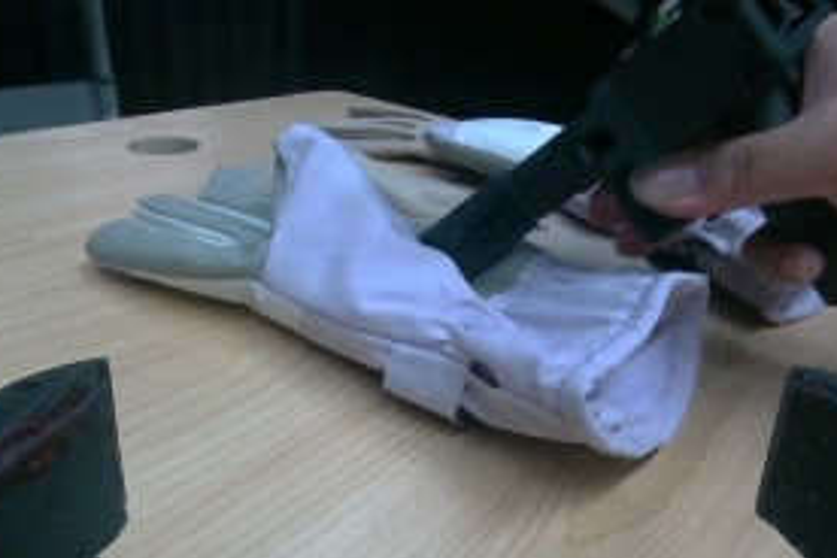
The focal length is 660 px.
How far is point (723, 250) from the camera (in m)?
0.29
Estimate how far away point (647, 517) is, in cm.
18.4
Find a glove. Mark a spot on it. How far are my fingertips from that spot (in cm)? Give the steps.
Where the fingertips would meet: at (435, 408), depth: about 11.4 cm
Glove: at (550, 356), depth: about 18.3 cm
Ahead = object depth - fingertip depth = 18.3 - 11.4 = 6.9 cm
Right of the fingertips: about 3.8 cm
Down from the fingertips: about -1.0 cm
Total distance = sqrt(ahead^2 + right^2 + down^2) = sqrt(6.9^2 + 3.8^2 + (-1.0)^2) = 7.9 cm
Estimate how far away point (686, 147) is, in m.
0.20
